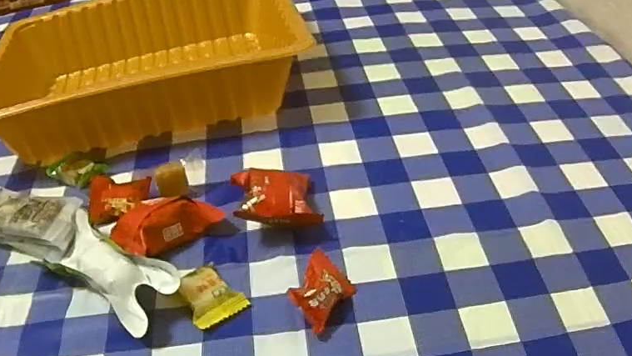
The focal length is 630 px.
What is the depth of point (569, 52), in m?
0.514
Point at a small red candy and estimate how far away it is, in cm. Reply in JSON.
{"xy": [321, 293], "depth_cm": 32.1}
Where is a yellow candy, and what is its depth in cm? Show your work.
Pixel: (213, 297)
Edge pixels: (197, 268), (225, 320)
Span in pixels = √((225 − 197)² + (320 − 268)²) = 59 px
True span ≈ 3.4 cm
Depth = focal length × true span ÷ span in pixels = 630 × 3.4 ÷ 59 = 36.3 cm
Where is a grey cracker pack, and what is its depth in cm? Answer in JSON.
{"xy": [26, 218], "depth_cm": 39.9}
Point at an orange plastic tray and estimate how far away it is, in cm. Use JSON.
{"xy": [126, 113], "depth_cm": 46.0}
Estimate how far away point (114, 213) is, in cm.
40.8
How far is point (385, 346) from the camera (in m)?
0.311
